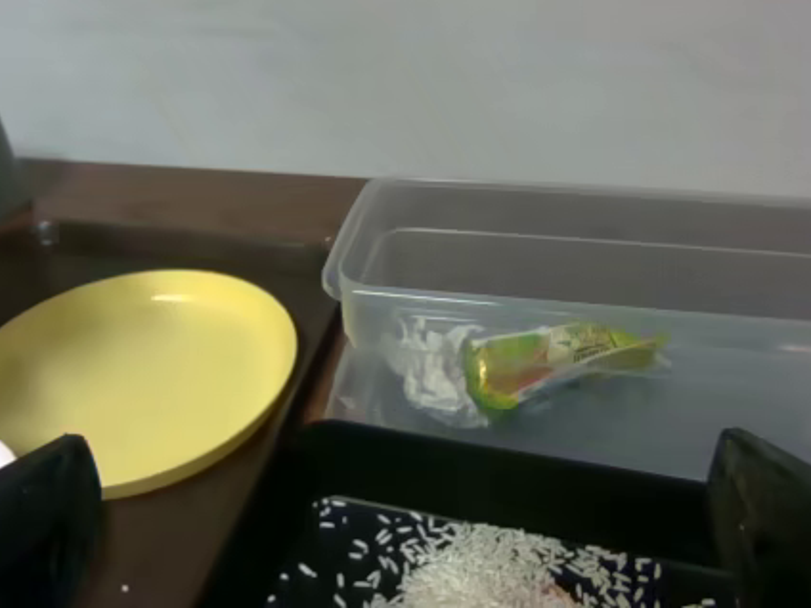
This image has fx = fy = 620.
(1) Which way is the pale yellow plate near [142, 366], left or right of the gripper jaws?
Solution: left
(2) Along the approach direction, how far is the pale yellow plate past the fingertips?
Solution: 23.5 centimetres
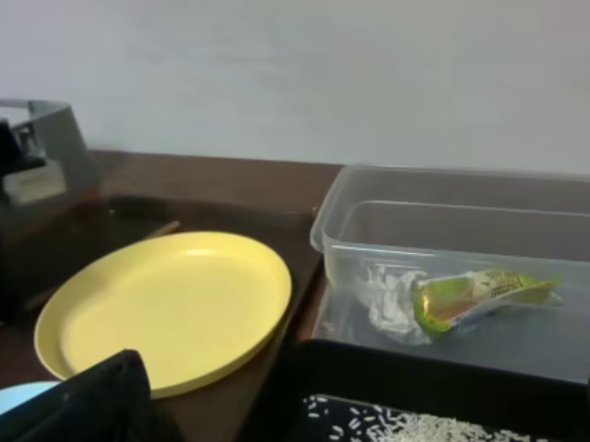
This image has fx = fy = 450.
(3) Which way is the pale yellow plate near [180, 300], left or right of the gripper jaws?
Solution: left
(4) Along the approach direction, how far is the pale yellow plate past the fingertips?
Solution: 23.5 centimetres
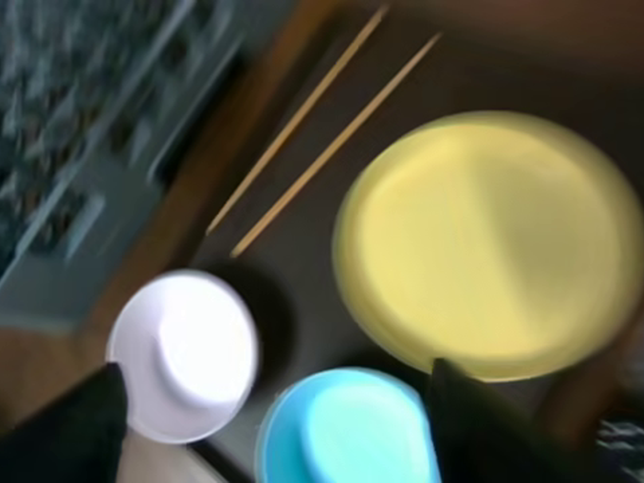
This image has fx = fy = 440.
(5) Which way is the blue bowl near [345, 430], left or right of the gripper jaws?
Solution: right
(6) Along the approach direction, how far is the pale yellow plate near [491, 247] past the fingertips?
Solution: 21.0 centimetres
